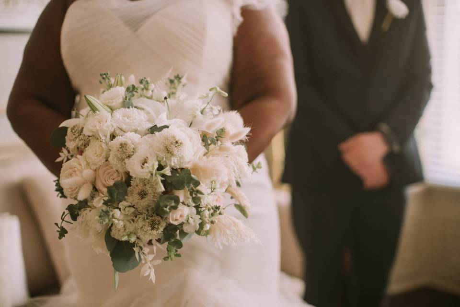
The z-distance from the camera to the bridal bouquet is 3.5 ft.
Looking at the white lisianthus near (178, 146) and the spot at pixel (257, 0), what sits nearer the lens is the white lisianthus near (178, 146).
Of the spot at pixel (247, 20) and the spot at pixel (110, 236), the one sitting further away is the spot at pixel (247, 20).
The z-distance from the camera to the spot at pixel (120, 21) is 4.6 ft.
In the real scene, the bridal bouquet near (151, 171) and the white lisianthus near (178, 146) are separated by 0.2 ft, point to point.
